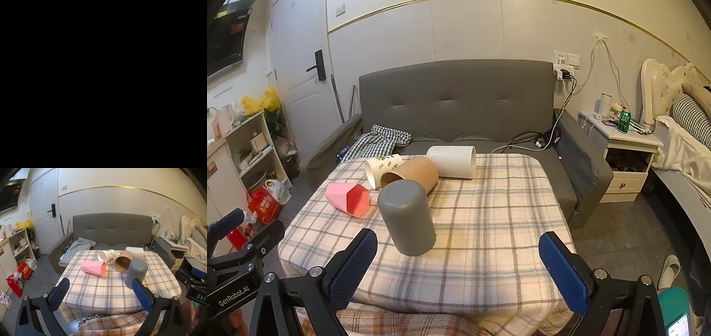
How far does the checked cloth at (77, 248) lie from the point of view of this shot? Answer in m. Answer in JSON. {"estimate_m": 0.924}
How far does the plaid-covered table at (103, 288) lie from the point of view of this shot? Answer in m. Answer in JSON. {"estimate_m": 0.287}
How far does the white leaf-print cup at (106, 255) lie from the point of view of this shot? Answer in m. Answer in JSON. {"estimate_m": 0.383}
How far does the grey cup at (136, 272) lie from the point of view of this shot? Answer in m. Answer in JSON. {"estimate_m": 0.230}
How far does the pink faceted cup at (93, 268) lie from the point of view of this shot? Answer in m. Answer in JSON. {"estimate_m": 0.321}
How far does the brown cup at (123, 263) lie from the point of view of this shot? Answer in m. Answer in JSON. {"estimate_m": 0.412}
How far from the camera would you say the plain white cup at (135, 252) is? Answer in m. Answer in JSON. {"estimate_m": 0.400}
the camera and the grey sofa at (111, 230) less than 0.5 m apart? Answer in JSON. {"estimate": false}
